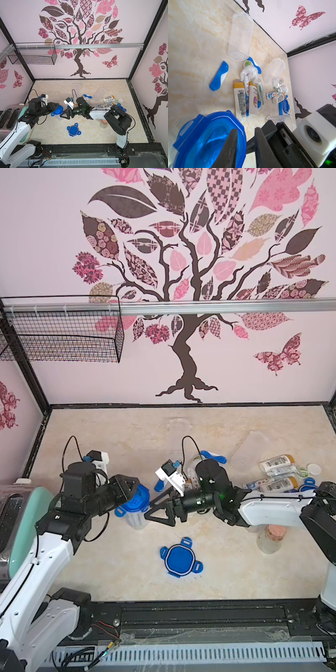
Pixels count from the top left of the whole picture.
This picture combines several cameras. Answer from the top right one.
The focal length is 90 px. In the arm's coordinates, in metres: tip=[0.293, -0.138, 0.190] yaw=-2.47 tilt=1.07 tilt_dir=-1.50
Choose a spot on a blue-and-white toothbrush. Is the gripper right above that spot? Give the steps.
Blue-and-white toothbrush: pixel (218, 76)
Spot straight below the gripper: (224, 129)
Offset right in the picture ≈ 0.055 m (as if seen from straight overhead; perspective puts the point's pixel left of the landing spot)
Offset up in the picture ≈ 0.121 m
Picture right, in the arm's axes = (cos(yaw), sin(yaw)) = (cos(-2.47), sin(-2.47)) = (-0.783, -0.622)
Picture up, in the arm's axes = (-sin(yaw), cos(yaw)) = (0.622, -0.783)
Move = offset right × picture right + offset up × picture up = 0.055 × (-0.783, -0.622) + 0.121 × (0.622, -0.783) = (0.032, -0.129) m
Target = tip + move = (0.293, -0.138) + (0.032, -0.129) = (0.325, -0.267) m
Length of the move = √(0.032² + (-0.129)²) = 0.133 m
Lined up (within 0.02 m)? 0.133 ≥ 0.02, so no
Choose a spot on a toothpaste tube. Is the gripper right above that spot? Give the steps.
Toothpaste tube: pixel (271, 95)
Spot straight below the gripper: (224, 129)
Offset right in the picture ≈ 0.366 m
Offset up in the picture ≈ 0.108 m
Picture right, in the arm's axes = (cos(yaw), sin(yaw)) = (cos(-2.47), sin(-2.47)) = (-0.783, -0.622)
Picture up, in the arm's axes = (-sin(yaw), cos(yaw)) = (0.622, -0.783)
Move = offset right × picture right + offset up × picture up = 0.366 × (-0.783, -0.622) + 0.108 × (0.622, -0.783) = (-0.219, -0.312) m
Target = tip + move = (0.293, -0.138) + (-0.219, -0.312) = (0.074, -0.450) m
Length of the move = √((-0.219)² + (-0.312)²) = 0.381 m
Lined up (within 0.02 m)? 0.381 ≥ 0.02, so no
